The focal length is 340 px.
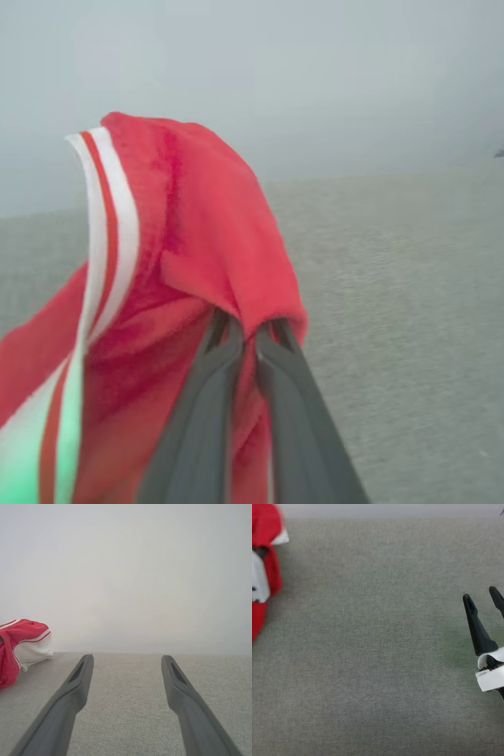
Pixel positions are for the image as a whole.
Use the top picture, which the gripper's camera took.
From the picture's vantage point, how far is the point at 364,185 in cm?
29.4

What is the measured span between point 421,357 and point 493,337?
0.177 feet

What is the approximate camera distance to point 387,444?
7.37 inches

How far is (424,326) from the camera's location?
22.4 cm

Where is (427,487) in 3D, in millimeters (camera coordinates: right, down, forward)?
(91, 122, 177)

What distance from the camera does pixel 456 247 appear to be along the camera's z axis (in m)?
0.261

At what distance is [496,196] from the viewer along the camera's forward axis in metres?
0.295

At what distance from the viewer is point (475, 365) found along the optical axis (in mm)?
212

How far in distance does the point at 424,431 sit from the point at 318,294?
0.097 metres

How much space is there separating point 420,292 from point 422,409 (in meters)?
0.076

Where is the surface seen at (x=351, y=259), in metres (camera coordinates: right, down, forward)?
(0.072, 0.005, 0.250)

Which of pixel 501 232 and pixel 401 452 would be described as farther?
pixel 501 232

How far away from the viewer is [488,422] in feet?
0.640

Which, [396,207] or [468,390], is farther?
[396,207]

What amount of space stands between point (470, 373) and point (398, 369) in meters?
0.046

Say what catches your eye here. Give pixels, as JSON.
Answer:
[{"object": "garment", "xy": [199, 231]}]

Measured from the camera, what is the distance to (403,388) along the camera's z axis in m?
0.203

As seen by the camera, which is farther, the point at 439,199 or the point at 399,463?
the point at 439,199
